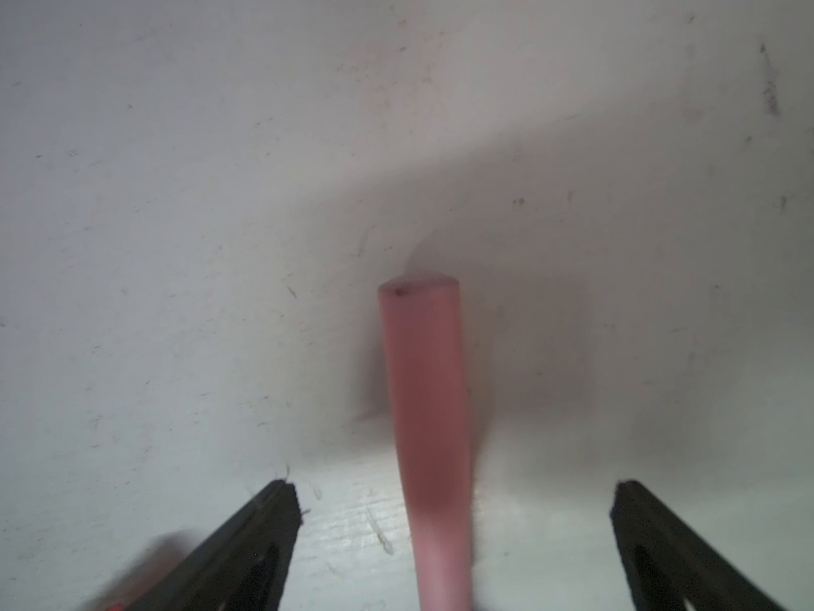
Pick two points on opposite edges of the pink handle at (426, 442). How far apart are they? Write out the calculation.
Physical size ≈ 2.3 cm
Opposite edges: (396, 445), (469, 440)
Size in pixels = sqrt((469 - 396)^2 + (445 - 440)^2) = 73 px
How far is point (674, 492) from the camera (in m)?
0.12
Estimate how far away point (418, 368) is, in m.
0.10
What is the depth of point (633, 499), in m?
0.09
